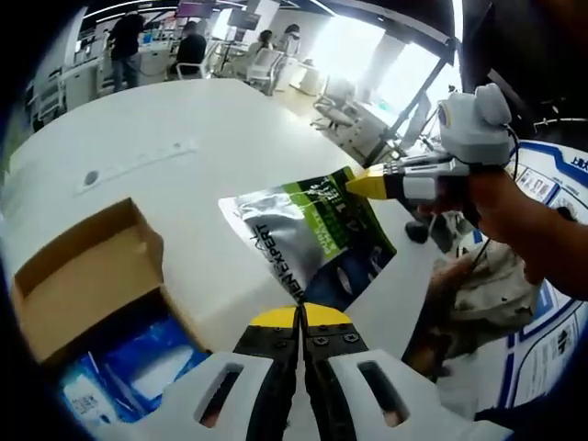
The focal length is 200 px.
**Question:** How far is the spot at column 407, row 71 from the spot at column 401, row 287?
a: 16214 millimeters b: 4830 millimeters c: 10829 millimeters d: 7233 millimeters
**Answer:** b: 4830 millimeters

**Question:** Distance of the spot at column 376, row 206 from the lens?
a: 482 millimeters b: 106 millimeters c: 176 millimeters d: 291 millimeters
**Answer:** a: 482 millimeters

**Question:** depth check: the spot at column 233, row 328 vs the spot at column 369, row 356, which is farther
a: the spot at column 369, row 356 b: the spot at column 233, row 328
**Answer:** b: the spot at column 233, row 328

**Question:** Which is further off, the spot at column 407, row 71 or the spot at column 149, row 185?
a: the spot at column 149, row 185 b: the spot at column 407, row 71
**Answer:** b: the spot at column 407, row 71

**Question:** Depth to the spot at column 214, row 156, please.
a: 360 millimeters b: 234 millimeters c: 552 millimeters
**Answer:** a: 360 millimeters

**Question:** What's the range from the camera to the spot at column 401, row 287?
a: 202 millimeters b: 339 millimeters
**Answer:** b: 339 millimeters

